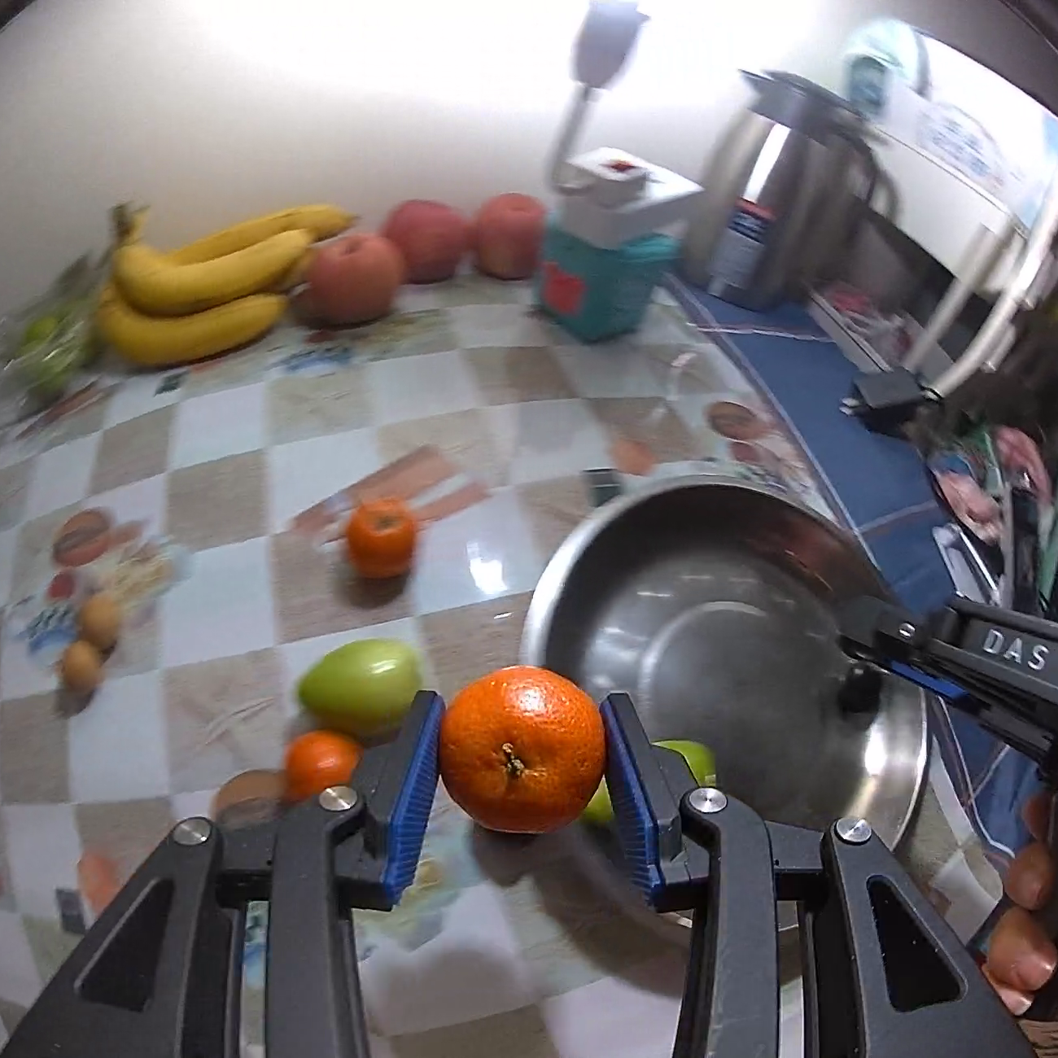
In the photo, the steel bowl at pixel (694,596) appears, relative to the larger green fruit at pixel (360,688), more to the right.
The position of the green apple at pixel (703,758), relative to the larger green fruit at pixel (360,688) in the camera's left/right, up/down and forward/back directions, is 13.5cm right, 3.2cm down and 0.4cm forward.
The small orange at pixel (382,526) sits, compared with the green apple, to the left in the photo.
The way the small orange at pixel (382,526) must go, vertically in the frame, to land at the larger green fruit at pixel (360,688) is down.
Sliding the steel bowl at pixel (694,596) over to the green apple would move it in the image in this vertical direction: down.
